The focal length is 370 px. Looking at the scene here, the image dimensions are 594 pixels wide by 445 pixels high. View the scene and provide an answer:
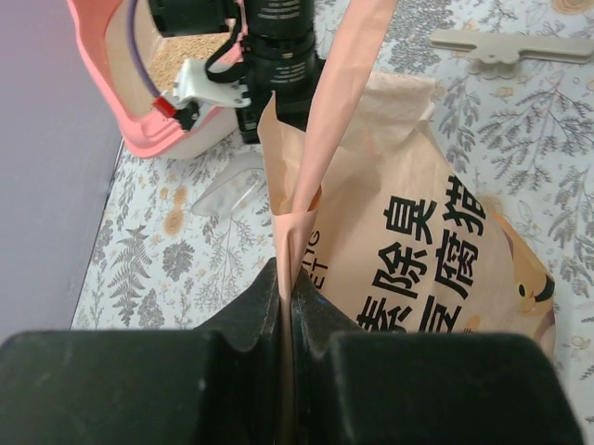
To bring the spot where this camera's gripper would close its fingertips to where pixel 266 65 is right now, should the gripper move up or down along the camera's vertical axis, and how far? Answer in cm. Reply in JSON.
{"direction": "up", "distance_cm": 15.0}

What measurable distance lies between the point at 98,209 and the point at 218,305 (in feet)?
1.149

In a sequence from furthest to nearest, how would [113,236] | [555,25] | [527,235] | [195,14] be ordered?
[113,236] → [555,25] → [527,235] → [195,14]

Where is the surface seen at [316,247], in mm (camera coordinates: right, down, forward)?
(12, 10, 160)

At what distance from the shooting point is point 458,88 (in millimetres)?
373

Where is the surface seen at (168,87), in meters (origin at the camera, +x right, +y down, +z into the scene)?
(-0.197, -0.225, 0.589)

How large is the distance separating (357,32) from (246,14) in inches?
8.01

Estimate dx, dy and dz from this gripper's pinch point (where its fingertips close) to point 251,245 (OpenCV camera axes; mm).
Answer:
(-46, 6, 309)

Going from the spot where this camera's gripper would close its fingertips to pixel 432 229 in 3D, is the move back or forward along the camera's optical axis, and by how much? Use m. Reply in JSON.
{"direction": "forward", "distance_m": 0.033}

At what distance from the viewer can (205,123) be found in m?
0.447

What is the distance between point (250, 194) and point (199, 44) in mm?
306

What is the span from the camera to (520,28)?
357 mm

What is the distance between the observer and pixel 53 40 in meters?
0.570

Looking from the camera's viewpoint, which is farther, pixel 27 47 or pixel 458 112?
pixel 27 47

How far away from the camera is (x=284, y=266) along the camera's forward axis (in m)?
0.114

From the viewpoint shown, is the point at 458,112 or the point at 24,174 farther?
the point at 24,174

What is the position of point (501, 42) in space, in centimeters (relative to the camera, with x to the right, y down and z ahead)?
(20.7, -18.0, 35.1)

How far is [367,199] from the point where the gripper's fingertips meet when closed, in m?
0.055

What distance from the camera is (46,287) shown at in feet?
1.974

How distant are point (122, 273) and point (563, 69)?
2.004ft

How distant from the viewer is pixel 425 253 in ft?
0.587

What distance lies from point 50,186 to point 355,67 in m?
0.631

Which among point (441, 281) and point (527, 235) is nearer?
point (441, 281)

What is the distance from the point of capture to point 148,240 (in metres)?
0.559

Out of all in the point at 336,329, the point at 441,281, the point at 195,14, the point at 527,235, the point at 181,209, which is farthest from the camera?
the point at 181,209

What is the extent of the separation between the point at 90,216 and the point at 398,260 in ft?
2.070

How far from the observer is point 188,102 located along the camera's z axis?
1.061 ft
